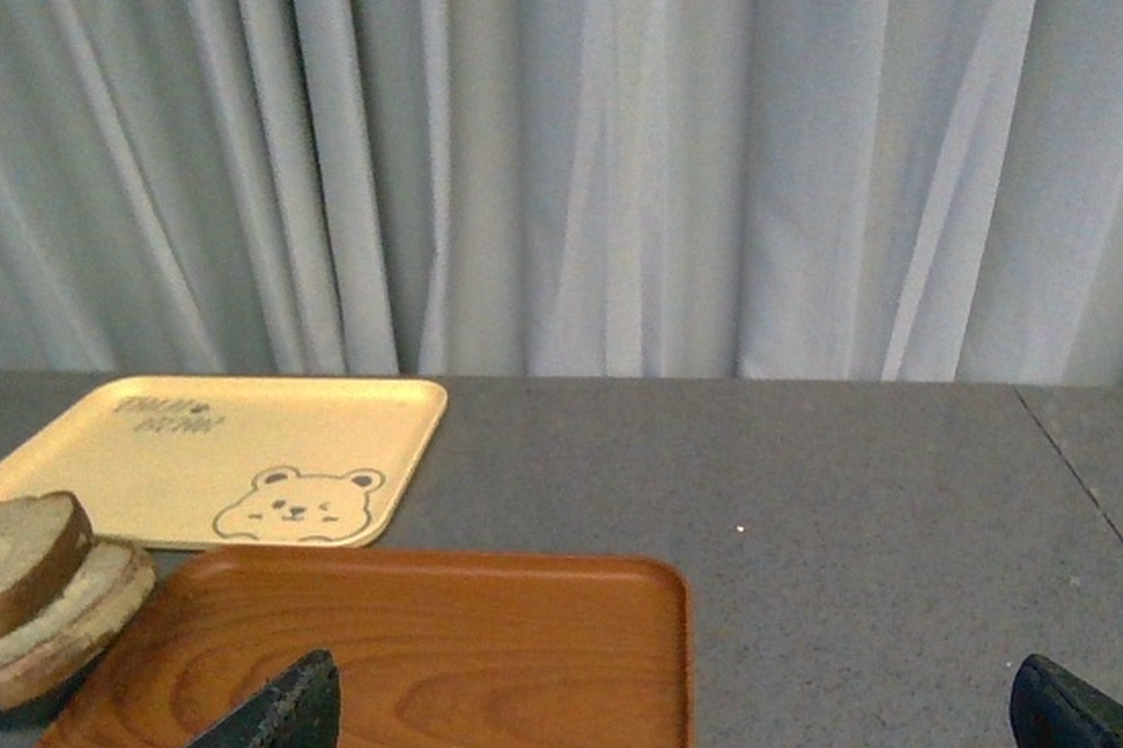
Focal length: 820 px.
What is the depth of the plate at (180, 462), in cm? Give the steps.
Physical size ≈ 31.4 cm
Edges: (1, 462), (415, 462)
Size in the image = 415 − 1 = 414 px
Depth = focal length × physical size / size in the image = 820 × 31.4 / 414 = 62.2 cm
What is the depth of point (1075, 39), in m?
0.534
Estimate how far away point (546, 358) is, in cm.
71.2
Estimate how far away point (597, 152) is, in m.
0.592
